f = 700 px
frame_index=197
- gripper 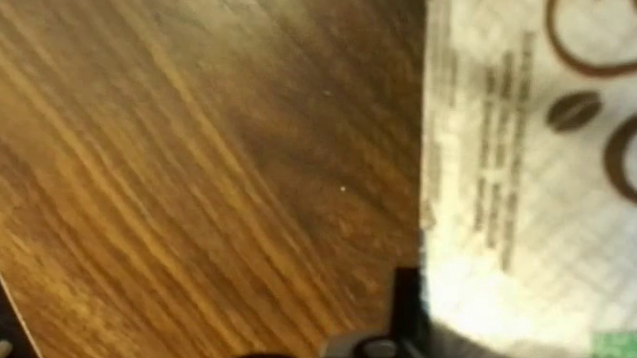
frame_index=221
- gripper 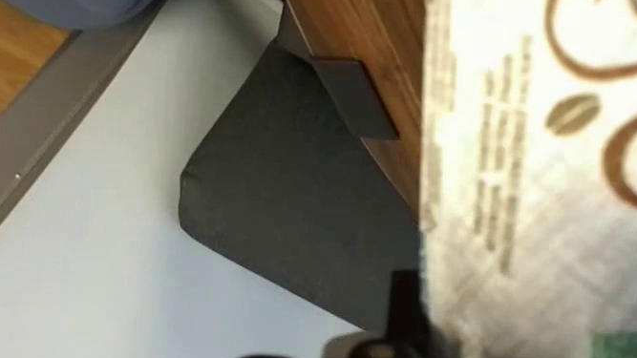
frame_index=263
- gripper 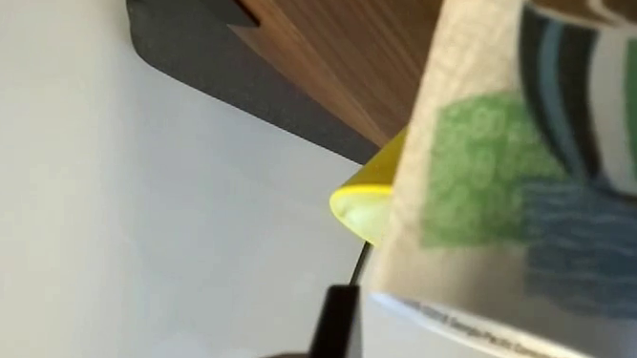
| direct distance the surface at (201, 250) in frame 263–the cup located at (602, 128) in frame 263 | 153.5 centimetres |
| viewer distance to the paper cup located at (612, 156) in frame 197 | 9.8 centimetres |
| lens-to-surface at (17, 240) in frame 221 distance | 156.9 centimetres |
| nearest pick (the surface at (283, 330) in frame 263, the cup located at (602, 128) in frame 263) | the cup located at (602, 128) in frame 263 |
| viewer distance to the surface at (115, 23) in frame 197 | 19.8 centimetres |
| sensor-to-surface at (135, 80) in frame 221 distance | 179.0 centimetres |
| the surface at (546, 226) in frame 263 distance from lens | 10.9 centimetres |
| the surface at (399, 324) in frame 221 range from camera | 13.3 centimetres |
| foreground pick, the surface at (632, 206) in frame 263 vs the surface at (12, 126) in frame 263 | the surface at (632, 206) in frame 263 |
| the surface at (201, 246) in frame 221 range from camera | 164.5 centimetres |
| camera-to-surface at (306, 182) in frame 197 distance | 20.6 centimetres |
